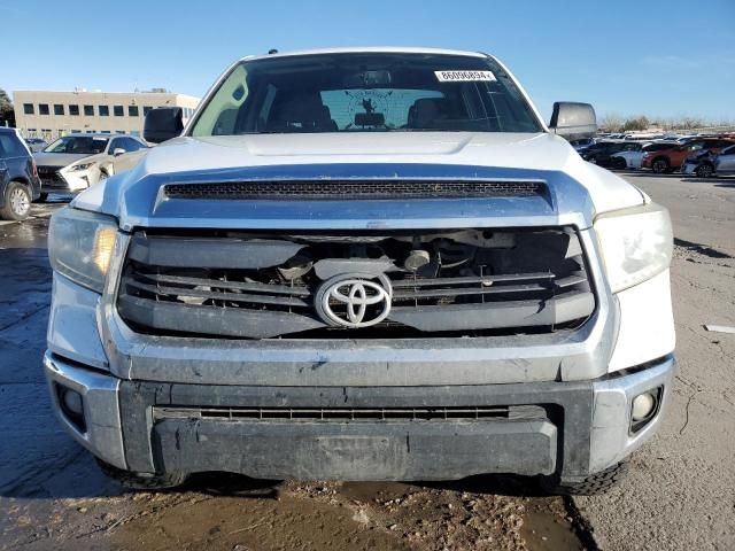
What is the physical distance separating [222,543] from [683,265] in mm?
6944

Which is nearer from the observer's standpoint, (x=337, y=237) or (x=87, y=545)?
(x=337, y=237)

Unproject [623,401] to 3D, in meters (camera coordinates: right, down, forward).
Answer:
(0.82, 0.40, 1.99)

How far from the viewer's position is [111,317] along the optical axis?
2057 millimetres

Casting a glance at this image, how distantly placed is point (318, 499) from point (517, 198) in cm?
155

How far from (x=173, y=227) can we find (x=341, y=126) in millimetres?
1711

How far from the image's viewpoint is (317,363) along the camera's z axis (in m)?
1.95

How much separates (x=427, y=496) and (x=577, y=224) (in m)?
1.39

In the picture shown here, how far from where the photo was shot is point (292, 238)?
79.6 inches

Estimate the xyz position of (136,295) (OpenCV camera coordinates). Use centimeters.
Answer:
(-78, 7, 210)

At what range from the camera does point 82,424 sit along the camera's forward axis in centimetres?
215

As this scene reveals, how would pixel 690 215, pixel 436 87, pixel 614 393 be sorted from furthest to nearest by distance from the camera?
pixel 690 215 > pixel 436 87 > pixel 614 393

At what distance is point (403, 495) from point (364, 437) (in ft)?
2.89

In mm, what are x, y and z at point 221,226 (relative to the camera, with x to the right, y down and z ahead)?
(-472, -157, 1999)

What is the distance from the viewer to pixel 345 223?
77.2 inches

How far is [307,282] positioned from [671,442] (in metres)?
2.21

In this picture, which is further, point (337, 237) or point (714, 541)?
point (714, 541)

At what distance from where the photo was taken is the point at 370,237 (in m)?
2.02

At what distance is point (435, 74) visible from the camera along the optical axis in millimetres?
3785

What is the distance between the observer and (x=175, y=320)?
2023 mm

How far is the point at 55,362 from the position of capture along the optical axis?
7.23 ft

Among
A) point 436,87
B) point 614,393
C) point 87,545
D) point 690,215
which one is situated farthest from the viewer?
point 690,215

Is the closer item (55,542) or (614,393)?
(614,393)
